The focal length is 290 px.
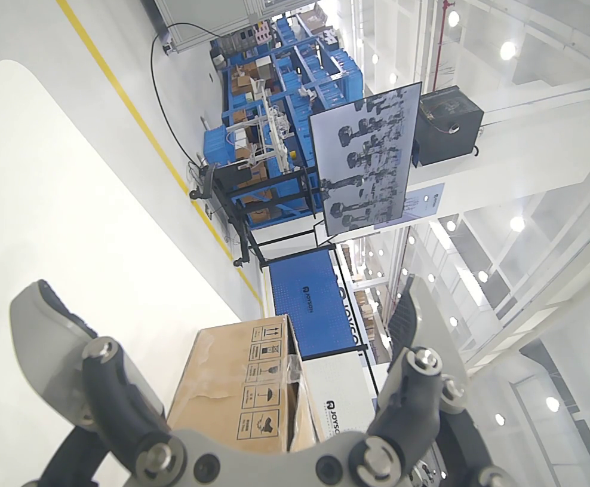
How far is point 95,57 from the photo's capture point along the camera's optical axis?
4.463ft

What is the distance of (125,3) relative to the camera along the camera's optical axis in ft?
6.147

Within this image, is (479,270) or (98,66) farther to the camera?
(479,270)

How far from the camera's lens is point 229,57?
15.449 ft

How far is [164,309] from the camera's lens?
393 millimetres

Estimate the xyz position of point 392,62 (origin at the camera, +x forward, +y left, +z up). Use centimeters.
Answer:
(542.8, -175.1, 324.9)

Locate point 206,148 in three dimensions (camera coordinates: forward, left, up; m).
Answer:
(2.951, 0.908, 0.980)

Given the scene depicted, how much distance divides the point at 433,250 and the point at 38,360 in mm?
6469

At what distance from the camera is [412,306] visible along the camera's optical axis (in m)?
0.101

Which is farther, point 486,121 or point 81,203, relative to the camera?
point 486,121

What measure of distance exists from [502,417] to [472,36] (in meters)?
6.647

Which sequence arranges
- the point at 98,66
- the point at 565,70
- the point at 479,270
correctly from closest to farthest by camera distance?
the point at 98,66 → the point at 565,70 → the point at 479,270

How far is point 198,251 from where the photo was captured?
6.967 feet

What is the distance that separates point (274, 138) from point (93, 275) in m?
2.701

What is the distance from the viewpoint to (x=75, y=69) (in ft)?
3.896

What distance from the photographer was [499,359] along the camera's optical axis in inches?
221.29

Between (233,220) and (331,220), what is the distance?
1028mm

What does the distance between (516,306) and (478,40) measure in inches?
165.43

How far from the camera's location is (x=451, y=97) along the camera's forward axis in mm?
3555

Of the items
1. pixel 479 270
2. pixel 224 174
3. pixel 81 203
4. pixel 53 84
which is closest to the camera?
pixel 81 203

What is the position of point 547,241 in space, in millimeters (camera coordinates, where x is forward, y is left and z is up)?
(4356, -3728, 40)

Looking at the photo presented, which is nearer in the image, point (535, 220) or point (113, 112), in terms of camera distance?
point (113, 112)

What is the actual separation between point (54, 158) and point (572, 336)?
643.5 cm
